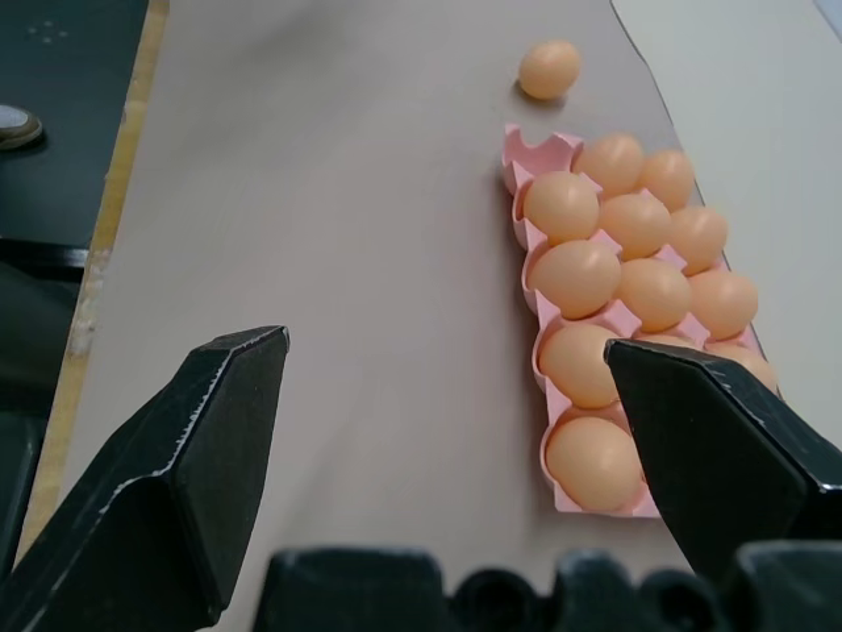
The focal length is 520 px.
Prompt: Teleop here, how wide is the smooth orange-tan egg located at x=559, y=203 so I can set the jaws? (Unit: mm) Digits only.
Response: 41

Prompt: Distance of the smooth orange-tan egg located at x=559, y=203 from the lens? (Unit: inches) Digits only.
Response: 11.3

